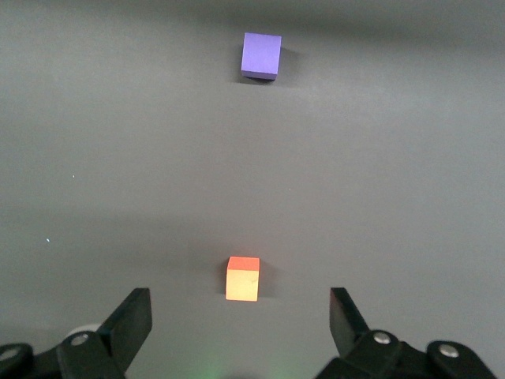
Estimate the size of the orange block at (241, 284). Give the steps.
True size ~ 8.1 cm
Endpoints: (241, 300), (243, 258)
Size in pixels = sqrt((243 - 241)**2 + (300 - 258)**2) = 42 px
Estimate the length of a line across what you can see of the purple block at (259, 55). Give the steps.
True size ~ 5.9 cm
Endpoints: (243, 54), (278, 58)
Size in pixels = sqrt((278 - 243)**2 + (58 - 54)**2) = 35 px
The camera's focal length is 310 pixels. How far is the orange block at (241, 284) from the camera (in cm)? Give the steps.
Distance = focal length * true size / size in pixels = 310 * 8.1 / 42 = 59.8 cm
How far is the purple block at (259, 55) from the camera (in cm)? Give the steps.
Distance = focal length * true size / size in pixels = 310 * 5.9 / 35 = 52.3 cm
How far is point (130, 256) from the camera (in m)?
0.636
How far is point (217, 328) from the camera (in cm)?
66.3
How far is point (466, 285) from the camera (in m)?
0.633
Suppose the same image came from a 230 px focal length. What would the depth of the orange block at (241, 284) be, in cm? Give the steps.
Distance = focal length * true size / size in pixels = 230 * 8.1 / 42 = 44.4 cm
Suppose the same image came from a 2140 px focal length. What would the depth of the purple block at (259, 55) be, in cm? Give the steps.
Distance = focal length * true size / size in pixels = 2140 * 5.9 / 35 = 360.7 cm
